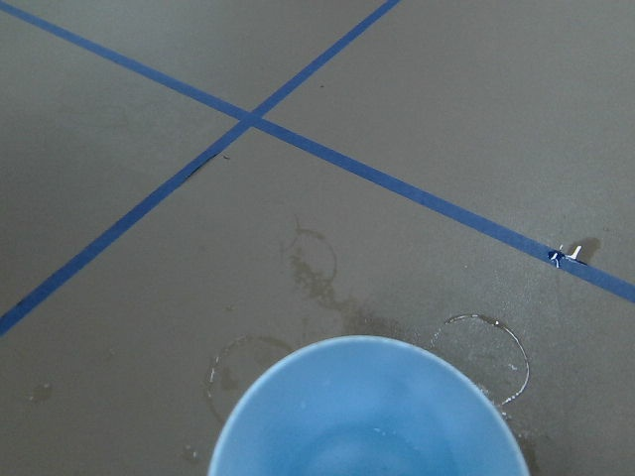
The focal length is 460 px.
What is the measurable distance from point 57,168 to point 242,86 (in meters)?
0.138

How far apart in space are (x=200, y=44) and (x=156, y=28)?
5.3 cm

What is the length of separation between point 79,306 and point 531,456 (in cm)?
22.0

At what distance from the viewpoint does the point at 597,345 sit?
8.23 inches

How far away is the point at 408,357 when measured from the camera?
133 millimetres

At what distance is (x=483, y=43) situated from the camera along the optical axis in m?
0.357

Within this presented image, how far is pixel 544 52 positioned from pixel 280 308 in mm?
284

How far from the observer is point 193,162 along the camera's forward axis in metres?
0.294

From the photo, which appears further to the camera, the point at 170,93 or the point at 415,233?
the point at 170,93

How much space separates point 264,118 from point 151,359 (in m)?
0.177

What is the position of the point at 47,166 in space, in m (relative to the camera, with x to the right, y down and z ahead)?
(-0.177, -0.046, 0.298)

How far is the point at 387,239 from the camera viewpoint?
9.84 inches

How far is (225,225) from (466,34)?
0.254 meters

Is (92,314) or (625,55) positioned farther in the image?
(625,55)

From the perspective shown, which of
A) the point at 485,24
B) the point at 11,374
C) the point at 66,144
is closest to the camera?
the point at 11,374

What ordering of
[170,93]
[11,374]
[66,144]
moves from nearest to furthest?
[11,374] < [66,144] < [170,93]

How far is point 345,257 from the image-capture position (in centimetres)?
24.4

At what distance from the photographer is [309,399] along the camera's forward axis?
14.9cm

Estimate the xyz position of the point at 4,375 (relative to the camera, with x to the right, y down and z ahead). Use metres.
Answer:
(-0.148, 0.066, 0.215)

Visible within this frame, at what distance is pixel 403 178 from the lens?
276 mm

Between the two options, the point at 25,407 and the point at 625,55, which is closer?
the point at 25,407

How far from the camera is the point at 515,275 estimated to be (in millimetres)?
233

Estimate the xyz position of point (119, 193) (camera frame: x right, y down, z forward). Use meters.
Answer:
(-0.121, -0.026, 0.280)
